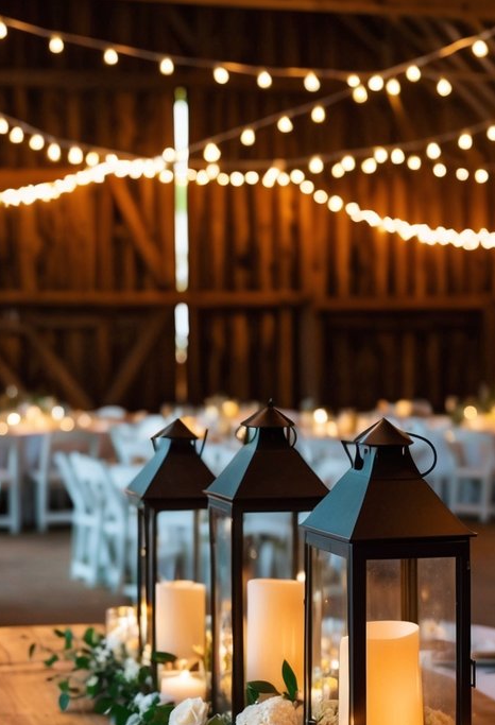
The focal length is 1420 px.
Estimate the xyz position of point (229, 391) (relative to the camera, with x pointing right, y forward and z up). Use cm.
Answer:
(-21, 1700, -34)

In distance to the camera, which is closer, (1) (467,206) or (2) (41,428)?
(2) (41,428)

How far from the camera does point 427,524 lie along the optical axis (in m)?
2.03

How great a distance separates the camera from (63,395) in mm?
16395

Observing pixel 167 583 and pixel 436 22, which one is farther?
pixel 436 22

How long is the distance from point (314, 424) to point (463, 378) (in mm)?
5896

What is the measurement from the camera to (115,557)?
10247mm

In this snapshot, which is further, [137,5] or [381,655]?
[137,5]

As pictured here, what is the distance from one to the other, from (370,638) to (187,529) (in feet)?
22.0

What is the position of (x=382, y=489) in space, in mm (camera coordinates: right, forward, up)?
(196, 2059, -184)

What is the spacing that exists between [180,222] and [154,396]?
2.08 metres

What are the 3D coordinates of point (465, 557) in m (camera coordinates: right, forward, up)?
(0.32, 2.08, -0.28)

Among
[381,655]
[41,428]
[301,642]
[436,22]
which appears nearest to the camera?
[381,655]

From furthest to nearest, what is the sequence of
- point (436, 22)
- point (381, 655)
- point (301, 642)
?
1. point (436, 22)
2. point (301, 642)
3. point (381, 655)

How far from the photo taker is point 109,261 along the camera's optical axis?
54.0 ft

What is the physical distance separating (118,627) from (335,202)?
41.8ft

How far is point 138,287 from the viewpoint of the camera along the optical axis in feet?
54.4

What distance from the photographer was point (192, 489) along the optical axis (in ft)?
9.30

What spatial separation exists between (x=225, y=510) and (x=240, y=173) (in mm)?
12460

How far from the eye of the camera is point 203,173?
1399cm

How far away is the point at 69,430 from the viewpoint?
42.1ft

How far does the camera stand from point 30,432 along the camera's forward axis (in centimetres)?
1271

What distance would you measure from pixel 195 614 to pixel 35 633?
882 millimetres
